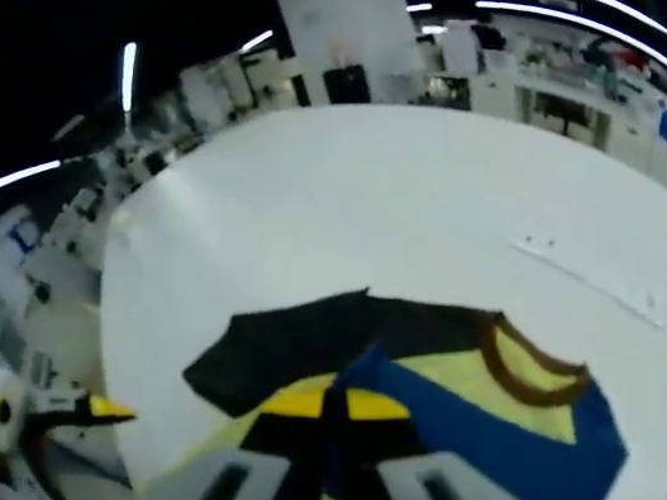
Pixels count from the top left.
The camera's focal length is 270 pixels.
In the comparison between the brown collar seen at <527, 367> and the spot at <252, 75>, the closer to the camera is the brown collar seen at <527, 367>.
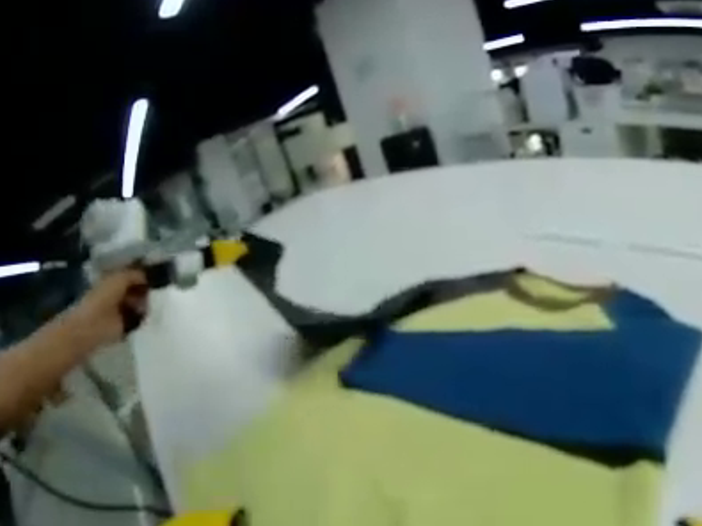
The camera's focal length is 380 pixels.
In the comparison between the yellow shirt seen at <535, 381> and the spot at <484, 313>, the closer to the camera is the yellow shirt seen at <535, 381>.
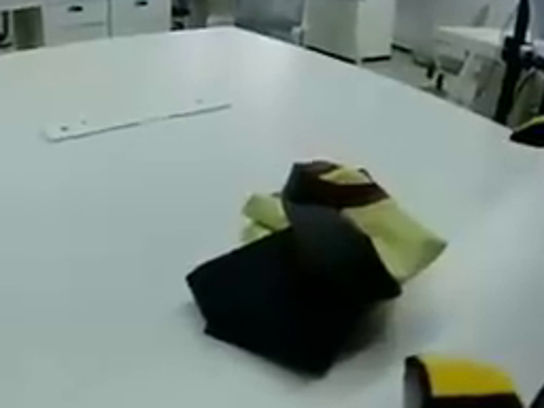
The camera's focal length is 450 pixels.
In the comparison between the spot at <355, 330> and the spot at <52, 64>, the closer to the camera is the spot at <355, 330>.
